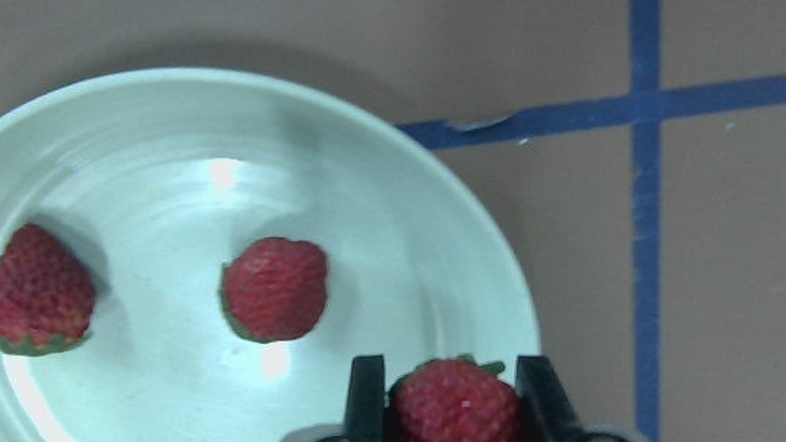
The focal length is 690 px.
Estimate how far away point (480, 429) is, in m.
0.140
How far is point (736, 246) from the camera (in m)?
0.241
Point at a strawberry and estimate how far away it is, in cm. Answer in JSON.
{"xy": [38, 293], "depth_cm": 20.1}
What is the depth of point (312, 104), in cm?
19.7
